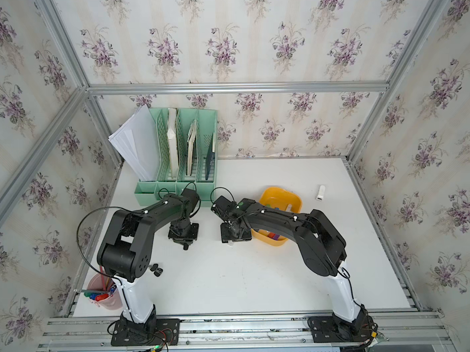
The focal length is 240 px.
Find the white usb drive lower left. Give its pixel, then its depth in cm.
(182, 271), 89.8 cm
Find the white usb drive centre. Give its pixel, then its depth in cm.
(223, 249), 92.4 cm
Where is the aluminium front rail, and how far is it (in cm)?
(215, 334), 75.2 cm
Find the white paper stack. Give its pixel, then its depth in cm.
(138, 141), 96.5 cm
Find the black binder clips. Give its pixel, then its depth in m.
(158, 272), 0.857 m
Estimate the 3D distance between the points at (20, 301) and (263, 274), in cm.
72.9
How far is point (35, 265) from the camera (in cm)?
74.2
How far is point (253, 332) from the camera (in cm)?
75.5
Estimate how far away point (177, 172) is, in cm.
105.9
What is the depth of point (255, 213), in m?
0.656
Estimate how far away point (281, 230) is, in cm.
59.8
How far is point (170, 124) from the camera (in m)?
0.968
